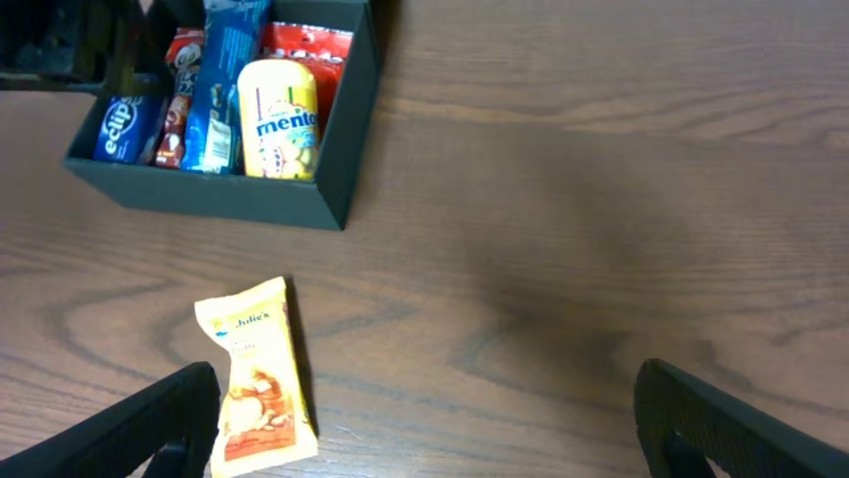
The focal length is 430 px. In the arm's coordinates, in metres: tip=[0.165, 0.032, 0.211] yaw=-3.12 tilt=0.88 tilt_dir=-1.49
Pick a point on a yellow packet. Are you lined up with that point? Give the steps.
Yellow packet: at (267, 437)
Going straight down, the gripper lands at: (443, 428)
Offset right in the image ≈ -0.115 m
Offset up in the image ≈ -0.007 m
Image right, in the arm's axes = (cos(yaw), sin(yaw)) = (cos(-3.12), sin(-3.12)) = (-1.000, -0.022)
Image up, in the arm's axes = (-sin(yaw), cos(yaw)) = (0.022, -1.000)
Move = offset right × image right + offset up × image up = -0.115 × (-1.000, -0.022) + (-0.007) × (0.022, -1.000) = (0.115, 0.010) m
New position = tip + move = (0.165, 0.032) + (0.115, 0.010) = (0.280, 0.042) m
Length of the move = √(0.115² + 0.010²) = 0.115 m
Lined up (within 0.02 m)? 0.115 ≥ 0.02, so no
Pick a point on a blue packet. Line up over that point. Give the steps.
Blue packet: at (134, 117)
Going straight down, the gripper lands at: (443, 428)
Offset right in the image ≈ -0.231 m
Offset up in the image ≈ 0.215 m
Image right, in the arm's axes = (cos(yaw), sin(yaw)) = (cos(-3.12), sin(-3.12)) = (-1.000, -0.022)
Image up, in the arm's axes = (-sin(yaw), cos(yaw)) = (0.022, -1.000)
Move = offset right × image right + offset up × image up = -0.231 × (-1.000, -0.022) + 0.215 × (0.022, -1.000) = (0.236, -0.210) m
New position = tip + move = (0.165, 0.032) + (0.236, -0.210) = (0.401, -0.178) m
Length of the move = √(0.236² + (-0.210)²) = 0.316 m
Lined up to begin with (within 0.02 m)? 0.316 ≥ 0.02, so no
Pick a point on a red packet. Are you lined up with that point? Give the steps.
Red packet: at (313, 45)
Going straight down, the gripper lands at: (443, 428)
Offset right in the image ≈ -0.109 m
Offset up in the image ≈ 0.309 m
Image right, in the arm's axes = (cos(yaw), sin(yaw)) = (cos(-3.12), sin(-3.12)) = (-1.000, -0.022)
Image up, in the arm's axes = (-sin(yaw), cos(yaw)) = (0.022, -1.000)
Move = offset right × image right + offset up × image up = -0.109 × (-1.000, -0.022) + 0.309 × (0.022, -1.000) = (0.116, -0.307) m
New position = tip + move = (0.165, 0.032) + (0.116, -0.307) = (0.281, -0.275) m
Length of the move = √(0.116² + (-0.307)²) = 0.328 m
Lined up (within 0.02 m)? 0.328 ≥ 0.02, so no
